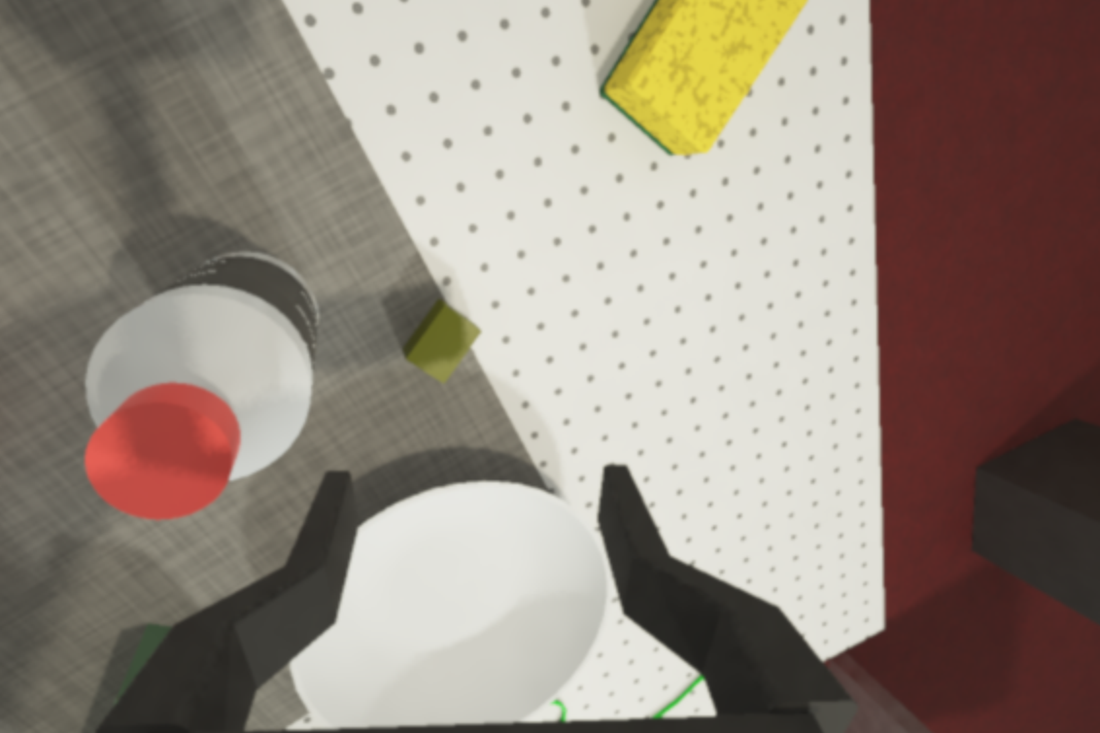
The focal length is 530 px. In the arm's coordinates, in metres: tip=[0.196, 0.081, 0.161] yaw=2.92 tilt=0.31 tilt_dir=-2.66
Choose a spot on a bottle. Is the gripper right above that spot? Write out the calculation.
Bottle: pixel (205, 385)
Going straight down, the gripper lands at: (414, 356)
Gap right in the picture: about -0.067 m
Gap up in the picture: about 0.033 m (as if seen from straight overhead; perspective puts the point's pixel below the landing spot)
Picture right, in the arm's axes = (cos(yaw), sin(yaw)) = (cos(2.92), sin(2.92)) = (-0.976, 0.220)
Picture up, in the arm's axes = (-sin(yaw), cos(yaw)) = (-0.220, -0.976)
Move = gap right * picture right + gap up * picture up = -0.067 * (-0.976, 0.220) + 0.033 * (-0.220, -0.976) = (0.058, -0.047) m
Target = tip + move = (0.196, 0.081) + (0.058, -0.047) = (0.254, 0.034) m
Length of the move = sqrt(0.058^2 + (-0.047)^2) = 0.075 m
Lined up (within 0.02 m)? 0.075 >= 0.02, so no
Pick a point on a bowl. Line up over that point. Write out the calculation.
Bowl: pixel (461, 611)
Going straight down, the gripper lands at: (414, 356)
Gap right in the picture: about 0.024 m
Gap up in the picture: about -0.174 m
Picture right, in the arm's axes = (cos(yaw), sin(yaw)) = (cos(2.92), sin(2.92)) = (-0.976, 0.220)
Picture up, in the arm's axes = (-sin(yaw), cos(yaw)) = (-0.220, -0.976)
Move = gap right * picture right + gap up * picture up = 0.024 * (-0.976, 0.220) + (-0.174) * (-0.220, -0.976) = (0.015, 0.175) m
Target = tip + move = (0.196, 0.081) + (0.015, 0.175) = (0.211, 0.256) m
Length of the move = sqrt(0.015^2 + 0.175^2) = 0.176 m
Lined up before moving (within 0.02 m)? 0.176 >= 0.02, so no
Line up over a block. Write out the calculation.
Block: pixel (442, 341)
Going straight down, the gripper lands at: (414, 356)
Gap right in the picture: about 0.015 m
Gap up in the picture: about 0.007 m
Picture right, in the arm's axes = (cos(yaw), sin(yaw)) = (cos(2.92), sin(2.92)) = (-0.976, 0.220)
Picture up, in the arm's axes = (-sin(yaw), cos(yaw)) = (-0.220, -0.976)
Move = gap right * picture right + gap up * picture up = 0.015 * (-0.976, 0.220) + 0.007 * (-0.220, -0.976) = (-0.016, -0.004) m
Target = tip + move = (0.196, 0.081) + (-0.016, -0.004) = (0.180, 0.077) m
Length of the move = sqrt((-0.016)^2 + (-0.004)^2) = 0.016 m
Lined up before moving (within 0.02 m)? 0.016 < 0.02, so yes
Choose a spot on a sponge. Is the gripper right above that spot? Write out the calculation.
Sponge: pixel (704, 37)
Going straight down, the gripper lands at: (414, 356)
Gap right in the picture: about 0.139 m
Gap up in the picture: about 0.145 m
Picture right, in the arm's axes = (cos(yaw), sin(yaw)) = (cos(2.92), sin(2.92)) = (-0.976, 0.220)
Picture up, in the arm's axes = (-sin(yaw), cos(yaw)) = (-0.220, -0.976)
Move = gap right * picture right + gap up * picture up = 0.139 * (-0.976, 0.220) + 0.145 * (-0.220, -0.976) = (-0.168, -0.111) m
Target = tip + move = (0.196, 0.081) + (-0.168, -0.111) = (0.028, -0.030) m
Length of the move = sqrt((-0.168)^2 + (-0.111)^2) = 0.201 m
Lined up (within 0.02 m)? 0.201 >= 0.02, so no
